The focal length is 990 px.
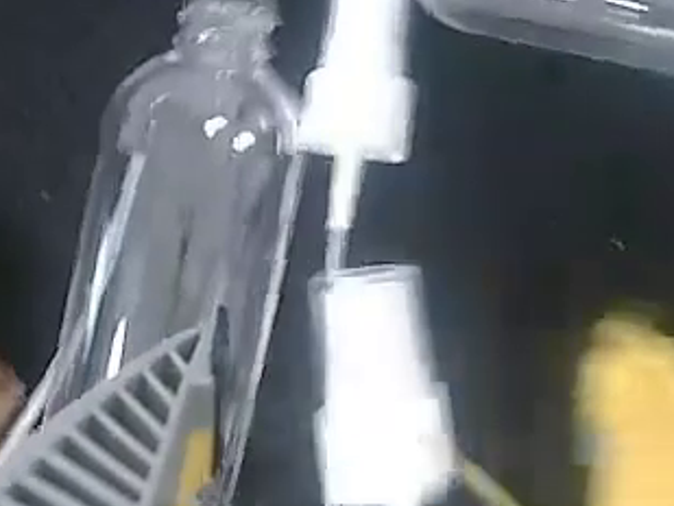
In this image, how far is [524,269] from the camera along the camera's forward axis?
0.231 meters

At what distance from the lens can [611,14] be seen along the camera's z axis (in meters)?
0.212

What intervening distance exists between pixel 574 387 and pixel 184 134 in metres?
0.109

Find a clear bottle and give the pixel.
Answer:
(182,236)

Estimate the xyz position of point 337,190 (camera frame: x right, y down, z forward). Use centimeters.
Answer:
(0.0, -1.5, 23.9)

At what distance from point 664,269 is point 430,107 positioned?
2.58 inches

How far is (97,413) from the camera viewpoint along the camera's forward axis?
110mm

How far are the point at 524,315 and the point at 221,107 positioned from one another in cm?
8.7

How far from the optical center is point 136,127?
24.5cm

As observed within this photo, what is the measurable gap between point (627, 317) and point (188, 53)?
123 millimetres

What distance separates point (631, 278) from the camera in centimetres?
22.7

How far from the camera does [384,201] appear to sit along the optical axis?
0.780 ft

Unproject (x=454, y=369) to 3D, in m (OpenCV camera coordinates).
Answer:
(0.027, 0.027, 0.231)

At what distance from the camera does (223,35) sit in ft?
0.807

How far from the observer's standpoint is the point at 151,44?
0.832ft
